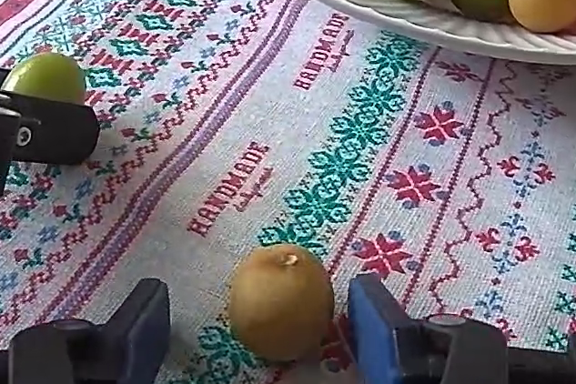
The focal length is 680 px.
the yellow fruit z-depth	11.1cm
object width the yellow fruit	1.8cm
